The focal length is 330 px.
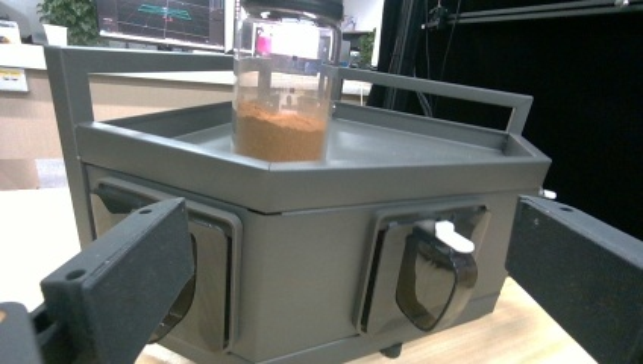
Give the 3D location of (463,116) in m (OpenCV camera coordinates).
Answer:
(0.562, -0.255, 1.278)

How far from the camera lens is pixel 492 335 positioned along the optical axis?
26.5 cm

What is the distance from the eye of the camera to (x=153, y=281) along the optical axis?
7.6cm

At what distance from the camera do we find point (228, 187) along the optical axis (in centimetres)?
14.7

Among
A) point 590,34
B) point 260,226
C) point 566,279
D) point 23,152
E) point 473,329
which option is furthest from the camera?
point 23,152

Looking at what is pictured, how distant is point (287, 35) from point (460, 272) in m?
0.153

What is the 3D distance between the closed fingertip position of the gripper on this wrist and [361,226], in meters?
0.065

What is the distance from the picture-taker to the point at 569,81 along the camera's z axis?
0.925m

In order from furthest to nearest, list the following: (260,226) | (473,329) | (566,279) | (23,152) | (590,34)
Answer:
(23,152) > (590,34) > (473,329) > (260,226) > (566,279)

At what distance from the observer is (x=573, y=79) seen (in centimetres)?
91.4

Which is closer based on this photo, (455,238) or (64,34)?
(455,238)

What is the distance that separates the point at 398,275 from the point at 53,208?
38.9 cm

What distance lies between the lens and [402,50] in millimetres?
1365

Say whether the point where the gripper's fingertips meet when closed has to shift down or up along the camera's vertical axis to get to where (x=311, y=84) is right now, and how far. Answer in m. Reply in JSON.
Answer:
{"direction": "up", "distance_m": 0.061}

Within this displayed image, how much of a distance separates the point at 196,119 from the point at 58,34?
1.682 metres

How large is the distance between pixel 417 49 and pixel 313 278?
1.455m

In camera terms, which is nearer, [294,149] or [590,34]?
[294,149]

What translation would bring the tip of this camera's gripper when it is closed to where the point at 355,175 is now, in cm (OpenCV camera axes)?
(0.7, -1.0, 4.6)

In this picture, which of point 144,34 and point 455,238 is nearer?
point 455,238

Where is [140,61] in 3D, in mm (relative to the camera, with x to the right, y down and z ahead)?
(-109, -73, 199)

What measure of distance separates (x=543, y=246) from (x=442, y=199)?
112 mm

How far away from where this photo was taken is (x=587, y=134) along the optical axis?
87.4 cm

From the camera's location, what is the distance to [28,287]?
0.249 meters

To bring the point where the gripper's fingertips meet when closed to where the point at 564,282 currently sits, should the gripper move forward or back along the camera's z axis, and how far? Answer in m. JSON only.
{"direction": "back", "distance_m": 0.036}

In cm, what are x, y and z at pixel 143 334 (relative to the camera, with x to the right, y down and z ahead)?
(-3.9, 3.4, 7.2)

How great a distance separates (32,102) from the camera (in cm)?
132.9

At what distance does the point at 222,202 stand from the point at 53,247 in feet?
0.840
